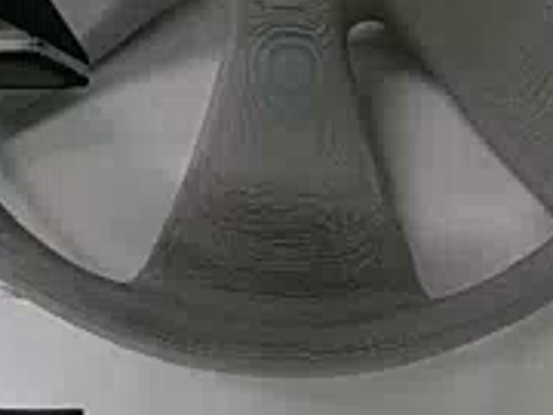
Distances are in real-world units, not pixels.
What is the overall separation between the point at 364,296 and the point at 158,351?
65mm

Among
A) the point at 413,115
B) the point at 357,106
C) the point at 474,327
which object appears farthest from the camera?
the point at 413,115

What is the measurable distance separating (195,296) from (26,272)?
1.91 inches

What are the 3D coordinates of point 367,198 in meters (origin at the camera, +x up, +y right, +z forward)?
(0.003, 0.030, 0.214)

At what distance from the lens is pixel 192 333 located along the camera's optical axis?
0.20 m

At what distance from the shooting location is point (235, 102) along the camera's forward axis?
0.21m

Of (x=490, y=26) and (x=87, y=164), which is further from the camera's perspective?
(x=87, y=164)

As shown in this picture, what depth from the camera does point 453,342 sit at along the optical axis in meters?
0.19

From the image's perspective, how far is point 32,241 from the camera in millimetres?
210

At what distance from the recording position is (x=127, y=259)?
242 millimetres

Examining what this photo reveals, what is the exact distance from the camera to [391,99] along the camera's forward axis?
23.7 centimetres

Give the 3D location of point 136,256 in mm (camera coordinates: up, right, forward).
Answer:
(-18, -48, 242)

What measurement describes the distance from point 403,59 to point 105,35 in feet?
0.34

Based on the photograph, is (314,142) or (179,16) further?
(179,16)

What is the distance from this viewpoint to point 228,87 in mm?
214

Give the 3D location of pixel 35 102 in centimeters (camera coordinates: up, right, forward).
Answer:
(3.7, -8.6, 25.7)

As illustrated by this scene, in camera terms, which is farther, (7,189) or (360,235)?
(7,189)

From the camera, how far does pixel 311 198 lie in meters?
0.21

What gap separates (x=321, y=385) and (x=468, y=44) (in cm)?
12.5

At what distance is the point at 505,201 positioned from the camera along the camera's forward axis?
0.22 meters

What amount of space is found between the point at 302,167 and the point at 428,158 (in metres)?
0.05

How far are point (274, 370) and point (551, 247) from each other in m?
0.09

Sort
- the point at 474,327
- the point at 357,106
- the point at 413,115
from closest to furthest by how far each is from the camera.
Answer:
the point at 474,327, the point at 357,106, the point at 413,115
